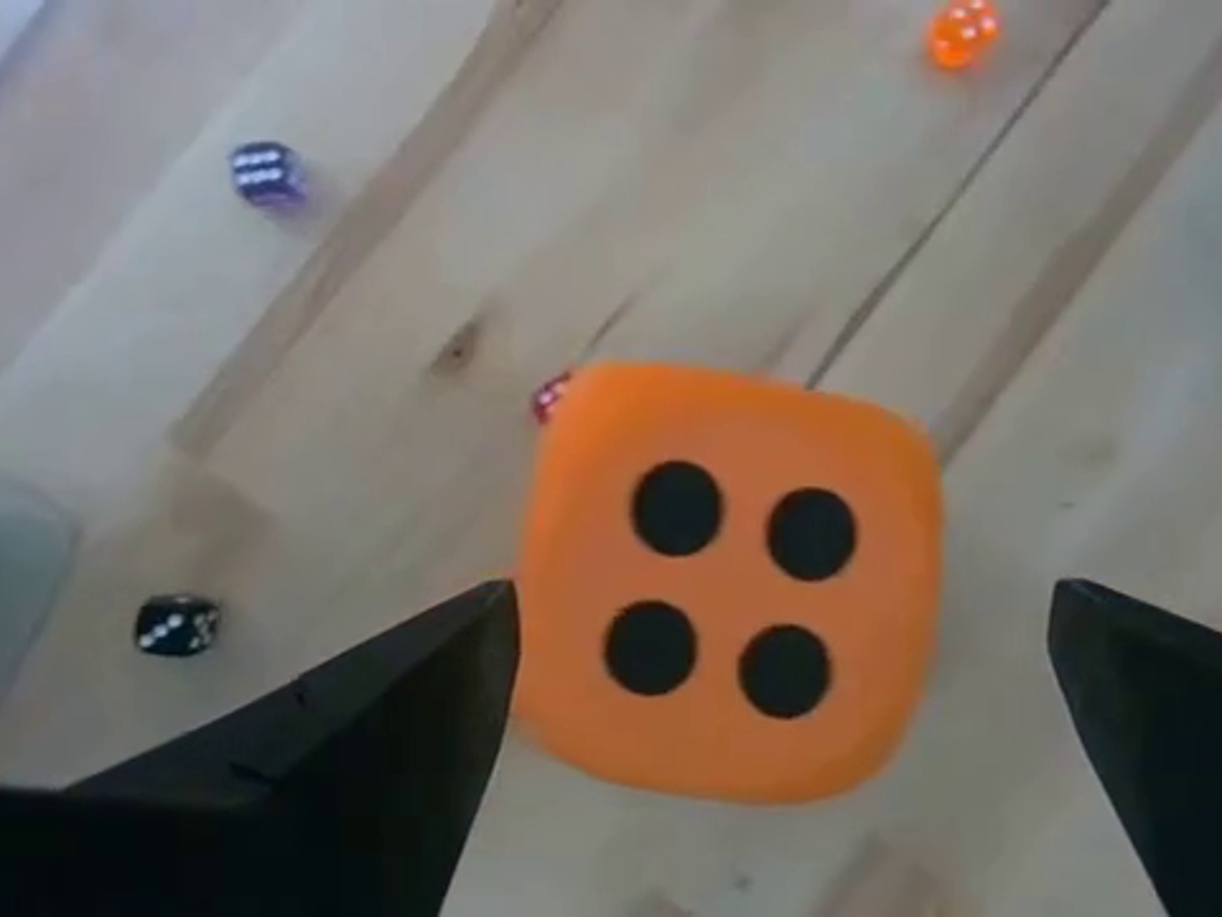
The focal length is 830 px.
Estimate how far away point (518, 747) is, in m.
0.225
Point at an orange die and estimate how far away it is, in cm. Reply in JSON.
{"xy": [729, 584], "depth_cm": 14.9}
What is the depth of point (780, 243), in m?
0.231
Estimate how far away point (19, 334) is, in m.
0.218
